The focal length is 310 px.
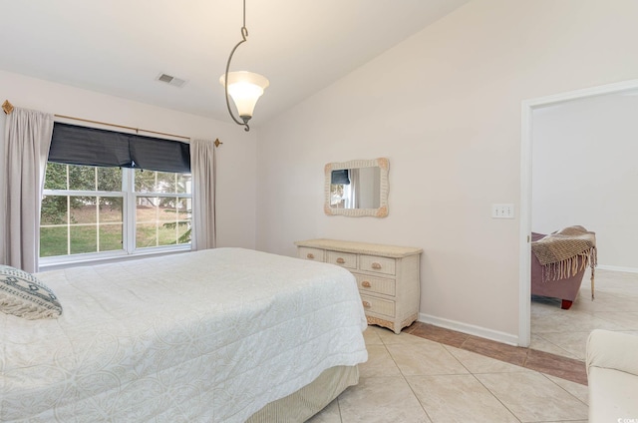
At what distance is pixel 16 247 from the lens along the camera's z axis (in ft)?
8.13

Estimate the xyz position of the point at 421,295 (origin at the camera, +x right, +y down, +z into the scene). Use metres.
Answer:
(0.98, 0.81, 2.94)

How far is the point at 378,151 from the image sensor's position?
3.21 metres

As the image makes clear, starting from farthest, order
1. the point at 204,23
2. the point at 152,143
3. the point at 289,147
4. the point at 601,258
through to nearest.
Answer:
the point at 601,258
the point at 289,147
the point at 152,143
the point at 204,23

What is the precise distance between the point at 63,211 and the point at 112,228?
441 millimetres

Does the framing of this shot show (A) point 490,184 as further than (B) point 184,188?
No

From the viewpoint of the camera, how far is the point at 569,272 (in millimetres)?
3088

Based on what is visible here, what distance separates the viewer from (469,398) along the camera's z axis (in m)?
1.76

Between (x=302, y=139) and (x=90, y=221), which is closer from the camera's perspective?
(x=90, y=221)

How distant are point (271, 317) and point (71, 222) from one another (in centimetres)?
281

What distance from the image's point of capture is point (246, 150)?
14.2ft

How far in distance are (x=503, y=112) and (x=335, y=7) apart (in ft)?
5.19

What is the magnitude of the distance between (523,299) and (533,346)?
39cm

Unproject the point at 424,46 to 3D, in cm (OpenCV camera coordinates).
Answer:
(99, -156, 288)

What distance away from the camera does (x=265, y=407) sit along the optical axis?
51.4 inches

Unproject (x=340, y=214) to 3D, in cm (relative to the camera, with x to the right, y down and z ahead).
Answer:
(25, 4, 352)

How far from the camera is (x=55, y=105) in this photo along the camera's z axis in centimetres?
275

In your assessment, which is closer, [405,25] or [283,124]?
[405,25]

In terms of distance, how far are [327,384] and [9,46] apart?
10.6 feet

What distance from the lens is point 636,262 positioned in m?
4.76

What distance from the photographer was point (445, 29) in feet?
9.04

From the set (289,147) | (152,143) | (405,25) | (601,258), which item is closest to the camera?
(405,25)

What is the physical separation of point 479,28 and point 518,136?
0.99 meters
